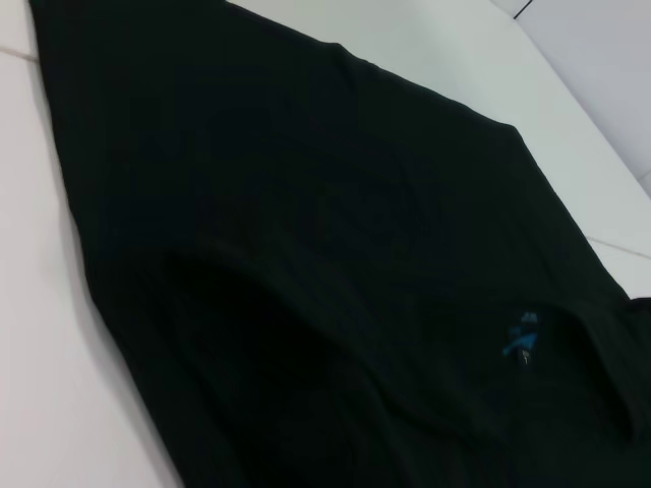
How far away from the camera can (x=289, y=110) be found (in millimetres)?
401

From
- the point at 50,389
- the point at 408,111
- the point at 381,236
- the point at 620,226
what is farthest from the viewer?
the point at 620,226

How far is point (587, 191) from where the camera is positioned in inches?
28.43

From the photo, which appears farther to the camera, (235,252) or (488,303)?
(488,303)

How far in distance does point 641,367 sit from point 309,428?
35.8 cm

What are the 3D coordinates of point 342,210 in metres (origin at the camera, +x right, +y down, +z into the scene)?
(0.014, -0.022, 0.365)

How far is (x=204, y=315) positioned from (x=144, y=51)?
17.1 cm

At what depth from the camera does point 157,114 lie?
313 mm

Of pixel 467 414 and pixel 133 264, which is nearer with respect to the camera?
pixel 133 264

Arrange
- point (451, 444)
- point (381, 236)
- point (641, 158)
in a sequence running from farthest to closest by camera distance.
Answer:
1. point (641, 158)
2. point (381, 236)
3. point (451, 444)

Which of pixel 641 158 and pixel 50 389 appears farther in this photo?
pixel 641 158

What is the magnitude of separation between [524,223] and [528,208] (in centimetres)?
3.1

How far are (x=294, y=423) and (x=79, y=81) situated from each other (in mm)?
186

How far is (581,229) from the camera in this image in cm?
62.5

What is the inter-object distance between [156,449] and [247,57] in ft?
0.915

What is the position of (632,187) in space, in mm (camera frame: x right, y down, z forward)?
(433, -83, 865)

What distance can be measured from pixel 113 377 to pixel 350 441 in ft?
0.310

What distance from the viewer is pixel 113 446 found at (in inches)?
7.81

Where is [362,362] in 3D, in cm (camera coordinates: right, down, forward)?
(2.0, 5.2, 28.0)

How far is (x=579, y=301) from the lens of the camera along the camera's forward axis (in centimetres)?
49.9

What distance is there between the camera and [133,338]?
0.737 ft

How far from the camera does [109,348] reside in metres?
0.219

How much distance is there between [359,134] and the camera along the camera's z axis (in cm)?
44.2
